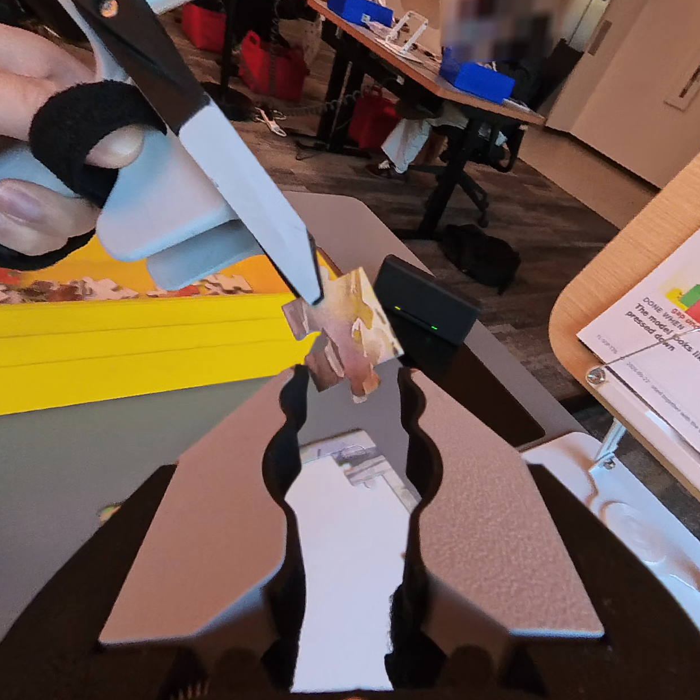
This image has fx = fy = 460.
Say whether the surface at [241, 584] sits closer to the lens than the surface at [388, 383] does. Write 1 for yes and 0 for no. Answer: 1
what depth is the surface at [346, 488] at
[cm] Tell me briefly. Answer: In this image, the depth of the surface at [346, 488] is roughly 35.3 cm.
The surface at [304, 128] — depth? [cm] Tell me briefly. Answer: Looking through the camera, the surface at [304, 128] is about 344.9 cm away.
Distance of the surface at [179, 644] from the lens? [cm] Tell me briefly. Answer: The surface at [179, 644] appears at a camera distance of 5.8 cm.
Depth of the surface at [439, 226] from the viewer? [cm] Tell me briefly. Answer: The surface at [439, 226] appears at a camera distance of 291.0 cm.
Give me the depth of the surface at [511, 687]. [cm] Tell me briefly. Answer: Relative to the camera, the surface at [511, 687] sits at a depth of 6.0 cm.
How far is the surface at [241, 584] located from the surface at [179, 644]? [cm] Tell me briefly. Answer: Between the surface at [241, 584] and the surface at [179, 644], the distance is 1.1 cm.
